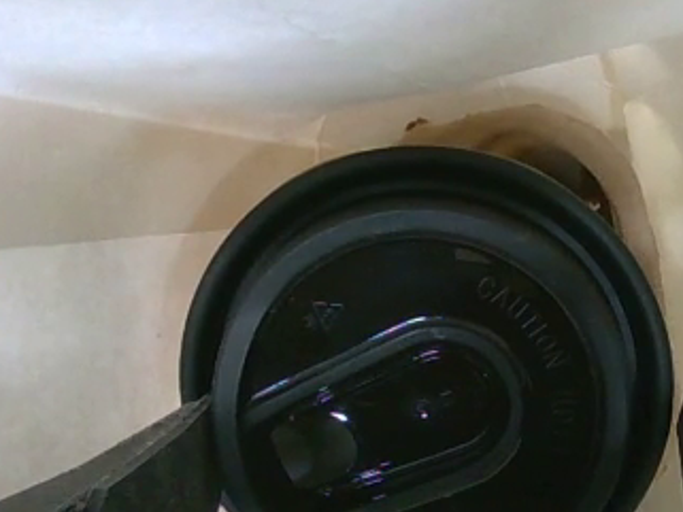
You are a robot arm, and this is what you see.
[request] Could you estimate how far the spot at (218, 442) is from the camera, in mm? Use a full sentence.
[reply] The range from the camera to the spot at (218, 442) is 147 mm.
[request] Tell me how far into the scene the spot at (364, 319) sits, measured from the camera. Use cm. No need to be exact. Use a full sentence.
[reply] The estimated depth of the spot at (364, 319) from the camera is 15 cm.
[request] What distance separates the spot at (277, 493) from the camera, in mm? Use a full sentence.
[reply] Along the camera's viewing axis, the spot at (277, 493) is 149 mm out.
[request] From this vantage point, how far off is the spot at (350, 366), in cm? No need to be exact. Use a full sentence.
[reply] The spot at (350, 366) lies at roughly 15 cm from the camera.
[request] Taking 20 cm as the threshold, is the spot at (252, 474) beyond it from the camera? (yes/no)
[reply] No
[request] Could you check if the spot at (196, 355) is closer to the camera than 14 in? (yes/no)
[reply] Yes
